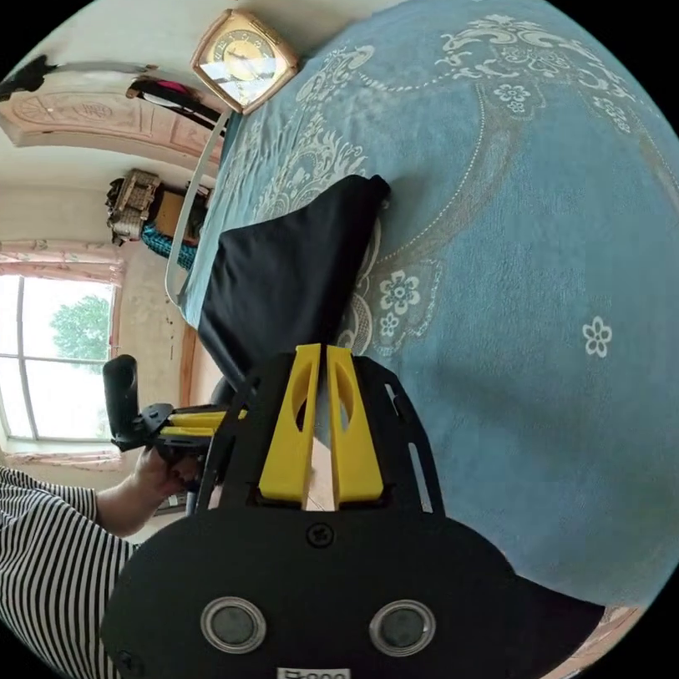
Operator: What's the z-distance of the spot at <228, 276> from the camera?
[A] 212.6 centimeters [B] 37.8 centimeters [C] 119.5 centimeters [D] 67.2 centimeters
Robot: [B]
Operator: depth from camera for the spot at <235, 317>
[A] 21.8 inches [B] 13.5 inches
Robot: [B]
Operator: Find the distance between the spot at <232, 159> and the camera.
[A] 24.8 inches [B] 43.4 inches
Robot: [A]
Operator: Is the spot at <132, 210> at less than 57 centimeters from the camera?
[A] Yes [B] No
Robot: [B]
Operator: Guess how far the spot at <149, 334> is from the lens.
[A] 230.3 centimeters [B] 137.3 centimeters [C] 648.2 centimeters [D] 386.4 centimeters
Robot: [A]
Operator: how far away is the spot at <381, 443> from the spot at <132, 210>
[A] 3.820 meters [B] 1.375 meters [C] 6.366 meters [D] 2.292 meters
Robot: [D]
